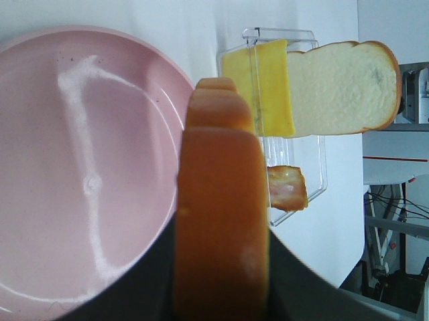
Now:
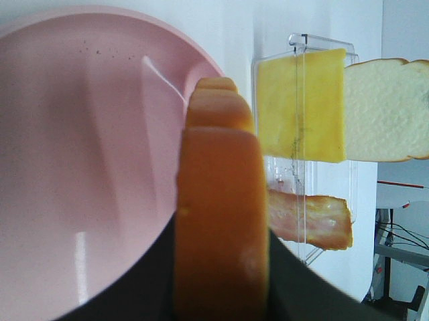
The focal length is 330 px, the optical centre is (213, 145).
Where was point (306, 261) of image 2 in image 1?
[274, 224]
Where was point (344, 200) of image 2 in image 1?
[299, 168]
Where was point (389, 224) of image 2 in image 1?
[401, 200]
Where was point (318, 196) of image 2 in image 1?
[278, 167]
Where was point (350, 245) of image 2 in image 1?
[306, 206]
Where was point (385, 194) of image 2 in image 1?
[390, 170]
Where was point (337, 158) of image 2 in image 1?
[288, 132]
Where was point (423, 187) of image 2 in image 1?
[427, 160]
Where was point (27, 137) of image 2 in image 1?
[20, 131]
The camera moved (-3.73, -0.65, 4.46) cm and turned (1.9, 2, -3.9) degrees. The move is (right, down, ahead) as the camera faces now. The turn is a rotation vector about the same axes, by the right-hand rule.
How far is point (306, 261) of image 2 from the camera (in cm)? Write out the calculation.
In image 1: (274, 224)
Lens distortion: small
With the camera's turn undone = (274, 224) rotated by (-1.9, -2, 3.9) degrees = (257, 239)
Parallax in x = 257 - 306 = -49 px
Pixels from centre = 257 - 213 = 44 px
Depth = (focal length · move right - pixels from centre · move ahead) / parallax = (330 · (-3.73) - 44 · 4.46) / (-49) = (-1230.9 - 196.24) / (-49) = -1427.14 / (-49) = 29.1 cm
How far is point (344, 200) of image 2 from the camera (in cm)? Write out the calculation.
In image 1: (299, 168)
Lens distortion: small
With the camera's turn undone = (299, 168) rotated by (-1.9, -2, 3.9) degrees = (285, 184)
Parallax in x = 285 - 344 = -59 px
Pixels from centre = 285 - 213 = 72 px
Depth = (focal length · move right - pixels from centre · move ahead) / parallax = (330 · (-3.73) - 72 · 4.46) / (-59) = (-1230.9 - 321.12) / (-59) = -1552.02 / (-59) = 26.3 cm
